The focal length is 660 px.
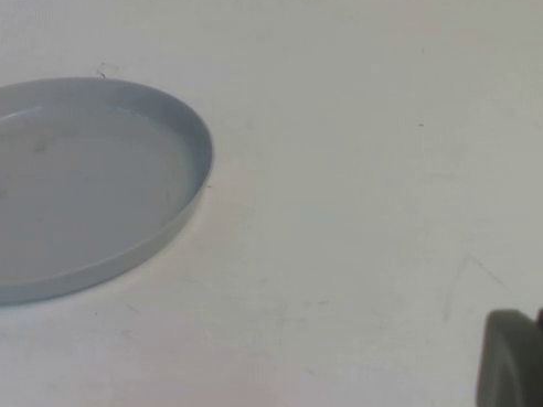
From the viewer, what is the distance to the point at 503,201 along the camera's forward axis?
0.367 m

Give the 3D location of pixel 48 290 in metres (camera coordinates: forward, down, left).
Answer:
(0.302, 0.040, 0.102)

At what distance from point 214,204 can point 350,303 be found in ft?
0.327

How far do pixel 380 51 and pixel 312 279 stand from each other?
0.249 m

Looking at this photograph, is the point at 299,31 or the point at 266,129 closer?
the point at 266,129

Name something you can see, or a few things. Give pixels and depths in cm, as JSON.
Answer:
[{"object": "grey-blue plate", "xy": [63, 190], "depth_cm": 37.0}]

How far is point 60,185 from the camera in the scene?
37.2 cm

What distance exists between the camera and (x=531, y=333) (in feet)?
0.336

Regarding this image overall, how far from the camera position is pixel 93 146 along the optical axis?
0.402m

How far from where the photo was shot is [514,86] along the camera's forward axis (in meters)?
0.468

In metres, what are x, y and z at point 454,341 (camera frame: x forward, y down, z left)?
(0.292, 0.061, -0.081)

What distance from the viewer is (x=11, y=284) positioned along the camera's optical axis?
295 millimetres

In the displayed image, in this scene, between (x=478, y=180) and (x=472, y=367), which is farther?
(x=478, y=180)

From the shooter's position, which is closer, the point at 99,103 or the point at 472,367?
the point at 472,367

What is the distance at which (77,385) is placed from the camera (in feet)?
0.897

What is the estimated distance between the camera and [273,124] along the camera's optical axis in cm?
42.8

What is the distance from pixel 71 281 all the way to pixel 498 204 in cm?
22.7

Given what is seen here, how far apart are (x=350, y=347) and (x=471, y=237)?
0.100m
